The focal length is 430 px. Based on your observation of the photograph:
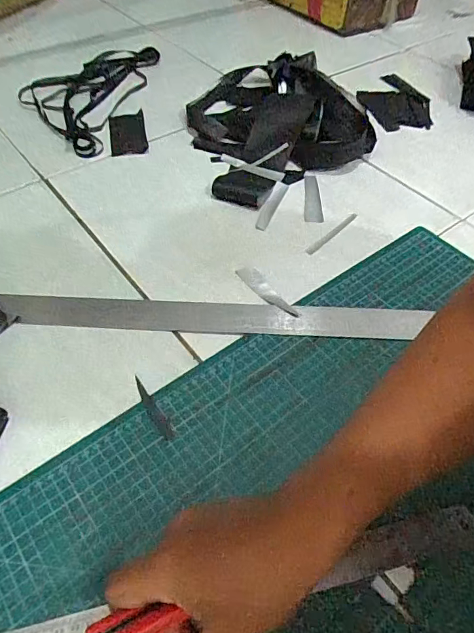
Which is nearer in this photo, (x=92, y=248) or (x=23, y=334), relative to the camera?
(x=23, y=334)

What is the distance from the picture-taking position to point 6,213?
53.8 cm

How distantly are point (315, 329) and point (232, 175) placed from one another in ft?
0.891

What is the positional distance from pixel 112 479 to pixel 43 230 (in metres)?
0.321

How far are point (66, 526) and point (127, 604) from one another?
0.103m

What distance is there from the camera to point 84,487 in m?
0.340

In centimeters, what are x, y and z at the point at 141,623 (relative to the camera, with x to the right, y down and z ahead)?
(-5.3, 17.1, 24.0)

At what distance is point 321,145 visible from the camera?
62.6 centimetres

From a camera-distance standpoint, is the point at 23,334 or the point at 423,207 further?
the point at 423,207

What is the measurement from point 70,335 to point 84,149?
0.320 m

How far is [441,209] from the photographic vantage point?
0.581 meters

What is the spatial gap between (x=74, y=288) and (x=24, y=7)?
82.5 cm

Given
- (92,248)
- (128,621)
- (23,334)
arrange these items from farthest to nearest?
(92,248) > (23,334) > (128,621)

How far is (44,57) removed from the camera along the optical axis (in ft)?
2.522

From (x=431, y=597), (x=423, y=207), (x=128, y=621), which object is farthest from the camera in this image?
(x=423, y=207)

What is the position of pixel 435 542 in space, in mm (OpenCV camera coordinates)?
(148, 168, 321)

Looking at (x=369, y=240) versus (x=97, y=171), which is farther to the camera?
(x=97, y=171)

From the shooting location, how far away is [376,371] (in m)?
0.415

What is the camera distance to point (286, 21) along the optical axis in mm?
1005

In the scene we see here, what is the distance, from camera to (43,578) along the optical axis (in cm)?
30.2

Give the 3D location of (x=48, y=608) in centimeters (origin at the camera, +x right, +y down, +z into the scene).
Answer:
(-12.7, 19.7, 29.1)

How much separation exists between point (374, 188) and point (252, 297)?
27.8cm

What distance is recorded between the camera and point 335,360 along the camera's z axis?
0.423 meters
